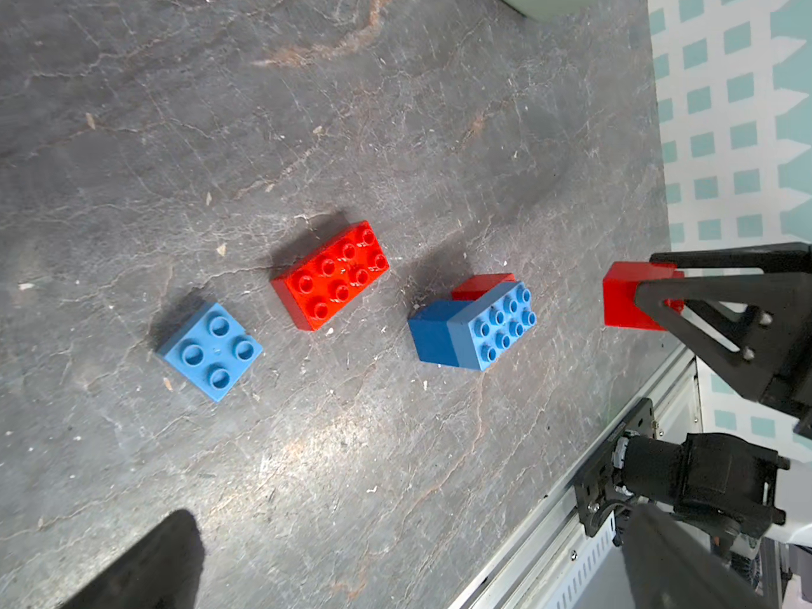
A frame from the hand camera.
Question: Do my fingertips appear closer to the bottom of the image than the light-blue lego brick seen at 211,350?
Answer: yes

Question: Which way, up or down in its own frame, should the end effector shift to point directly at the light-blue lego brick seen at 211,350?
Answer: down

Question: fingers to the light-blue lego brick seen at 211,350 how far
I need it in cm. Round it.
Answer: 14

